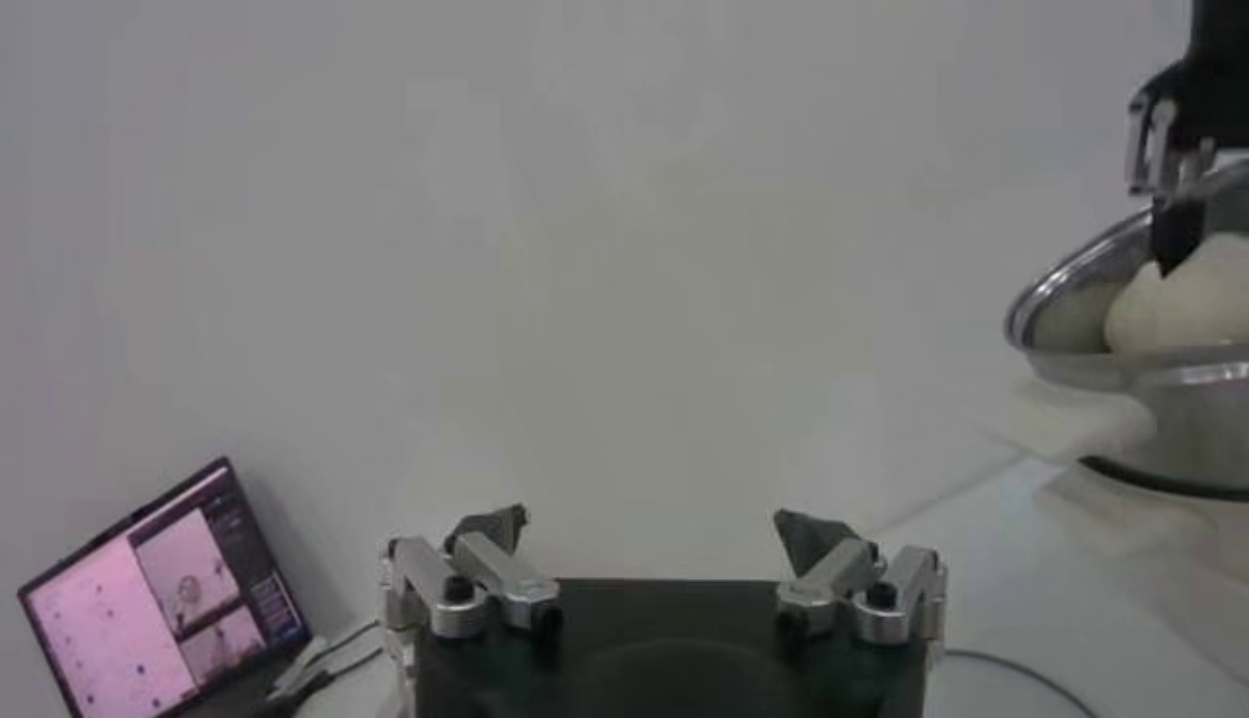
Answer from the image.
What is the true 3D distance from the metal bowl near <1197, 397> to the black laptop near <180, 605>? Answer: 92 cm
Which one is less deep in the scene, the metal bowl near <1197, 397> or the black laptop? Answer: the metal bowl
